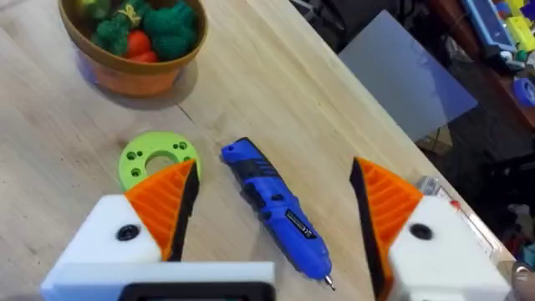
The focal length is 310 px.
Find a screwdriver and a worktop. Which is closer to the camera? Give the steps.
Screwdriver: pixel (276, 205), depth ≈ 37.3 cm
Worktop: pixel (50, 167), depth ≈ 31.3 cm
Compare the depths: 31.3 < 37.3
Closer: worktop
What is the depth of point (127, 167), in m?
0.328
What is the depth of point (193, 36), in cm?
34.8
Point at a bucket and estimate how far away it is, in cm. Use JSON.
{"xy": [133, 71], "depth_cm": 30.0}
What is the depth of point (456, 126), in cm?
226.2
